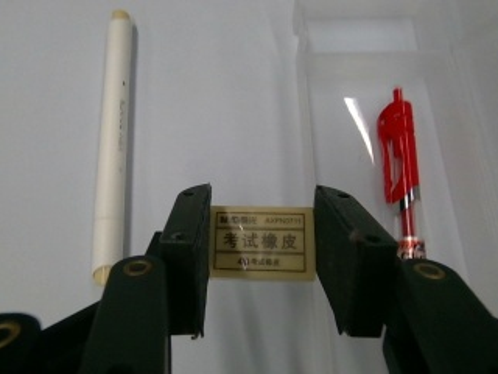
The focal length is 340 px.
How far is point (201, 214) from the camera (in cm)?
7.9
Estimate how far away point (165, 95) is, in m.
0.18
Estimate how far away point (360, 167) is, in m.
0.16
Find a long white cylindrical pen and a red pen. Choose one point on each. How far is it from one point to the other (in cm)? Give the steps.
Long white cylindrical pen: at (112, 144), depth ≈ 16.1 cm
Red pen: at (394, 120), depth ≈ 16.0 cm
Difference in the image plane ≈ 13.4 cm
Depth difference = 16.1 - 16.0 = 0.1 cm
Straight-line distance = √(difference in the image plane² + depth difference²) = √(13.4² + 0.1²) = 13.4 cm
